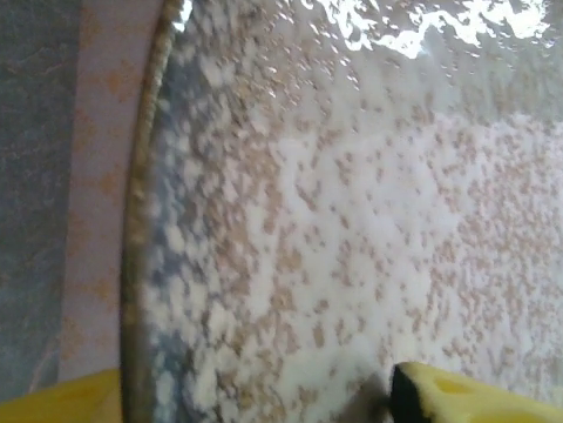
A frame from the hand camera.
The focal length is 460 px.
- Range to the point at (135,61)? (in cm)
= 62.3
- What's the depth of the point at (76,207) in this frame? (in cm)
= 61.7
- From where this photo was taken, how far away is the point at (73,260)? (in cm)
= 61.5
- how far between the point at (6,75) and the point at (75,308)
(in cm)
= 32.1
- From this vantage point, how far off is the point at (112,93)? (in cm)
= 62.2
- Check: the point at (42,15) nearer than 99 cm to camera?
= Yep.
